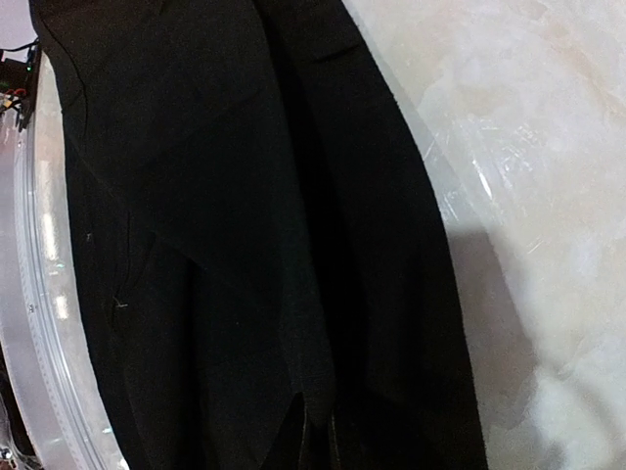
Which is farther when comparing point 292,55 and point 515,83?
point 292,55

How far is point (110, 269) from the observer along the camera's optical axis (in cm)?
18.5

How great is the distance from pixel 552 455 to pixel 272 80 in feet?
0.644

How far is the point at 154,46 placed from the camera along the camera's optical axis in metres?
0.177

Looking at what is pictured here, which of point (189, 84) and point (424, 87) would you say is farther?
point (189, 84)

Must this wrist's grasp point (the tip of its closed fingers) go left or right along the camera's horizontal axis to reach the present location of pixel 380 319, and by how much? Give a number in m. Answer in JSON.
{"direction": "right", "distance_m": 0.022}

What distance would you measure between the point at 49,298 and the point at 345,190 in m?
0.368

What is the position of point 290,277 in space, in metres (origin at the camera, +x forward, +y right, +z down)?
(0.124, -0.009, 0.016)

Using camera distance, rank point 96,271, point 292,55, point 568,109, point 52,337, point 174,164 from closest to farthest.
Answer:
point 568,109
point 292,55
point 174,164
point 96,271
point 52,337

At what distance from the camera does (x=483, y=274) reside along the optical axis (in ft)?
0.349

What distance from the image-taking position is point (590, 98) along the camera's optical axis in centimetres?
8.6

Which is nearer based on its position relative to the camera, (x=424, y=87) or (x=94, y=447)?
(x=424, y=87)

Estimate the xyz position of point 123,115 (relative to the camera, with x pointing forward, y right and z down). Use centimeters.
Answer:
(18.3, -12.4, -7.7)

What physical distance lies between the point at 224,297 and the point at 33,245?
0.364 metres

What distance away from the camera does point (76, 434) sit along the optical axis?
281mm

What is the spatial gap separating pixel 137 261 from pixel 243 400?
0.094 metres

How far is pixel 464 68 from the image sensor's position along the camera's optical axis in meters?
0.109

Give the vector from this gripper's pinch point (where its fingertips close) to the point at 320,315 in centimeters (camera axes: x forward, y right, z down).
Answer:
(2.4, 0.1, -2.3)

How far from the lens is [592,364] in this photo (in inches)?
3.33

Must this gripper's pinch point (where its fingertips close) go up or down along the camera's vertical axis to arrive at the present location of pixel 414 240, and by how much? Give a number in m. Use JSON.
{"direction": "up", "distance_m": 0.051}

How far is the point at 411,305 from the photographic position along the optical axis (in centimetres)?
11.1

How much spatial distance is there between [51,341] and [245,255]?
34.7 centimetres

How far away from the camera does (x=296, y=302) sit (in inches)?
4.73

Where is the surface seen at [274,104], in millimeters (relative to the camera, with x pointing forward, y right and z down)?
(134, -17, -55)

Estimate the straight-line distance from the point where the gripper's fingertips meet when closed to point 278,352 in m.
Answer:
0.045

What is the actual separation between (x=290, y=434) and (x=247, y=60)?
0.151m

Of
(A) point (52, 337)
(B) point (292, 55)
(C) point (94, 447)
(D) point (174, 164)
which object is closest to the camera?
(B) point (292, 55)
